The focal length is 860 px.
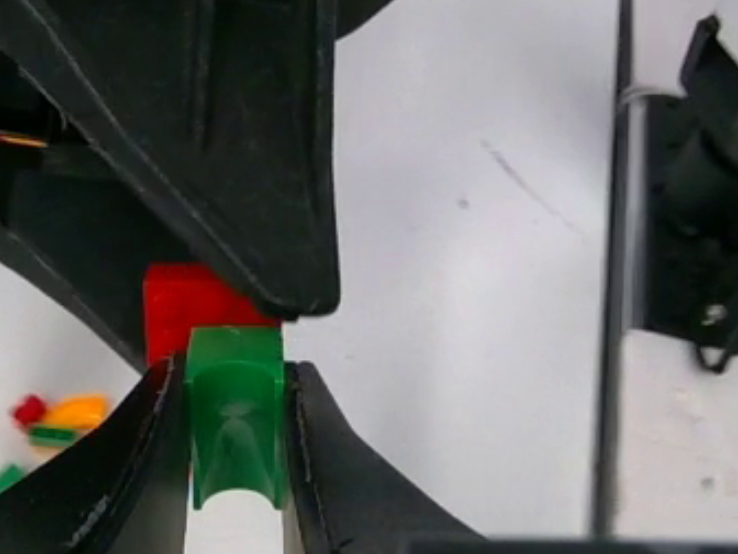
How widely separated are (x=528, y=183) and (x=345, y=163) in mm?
120

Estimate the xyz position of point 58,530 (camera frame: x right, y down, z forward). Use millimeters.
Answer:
(-28, 23, 74)

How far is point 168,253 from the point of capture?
18.6cm

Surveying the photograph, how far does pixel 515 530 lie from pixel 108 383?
223 mm

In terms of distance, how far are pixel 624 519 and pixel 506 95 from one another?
306 millimetres

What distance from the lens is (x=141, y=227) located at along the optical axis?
0.19 meters

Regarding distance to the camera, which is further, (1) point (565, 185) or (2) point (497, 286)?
(1) point (565, 185)

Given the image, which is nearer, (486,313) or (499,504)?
(499,504)

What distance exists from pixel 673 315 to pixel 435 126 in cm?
19.5

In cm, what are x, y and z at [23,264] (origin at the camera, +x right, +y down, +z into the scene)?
(-7.7, -0.3, 18.3)

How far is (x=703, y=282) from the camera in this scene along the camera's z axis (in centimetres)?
53.4

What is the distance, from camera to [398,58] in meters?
0.63

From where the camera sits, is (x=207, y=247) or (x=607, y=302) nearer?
(x=207, y=247)

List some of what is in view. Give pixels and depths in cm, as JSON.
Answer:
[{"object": "green lego", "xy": [233, 427], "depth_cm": 10.8}]

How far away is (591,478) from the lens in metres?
0.47

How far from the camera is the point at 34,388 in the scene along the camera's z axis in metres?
0.44

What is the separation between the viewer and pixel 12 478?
405 millimetres

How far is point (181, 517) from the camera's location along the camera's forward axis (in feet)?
0.26
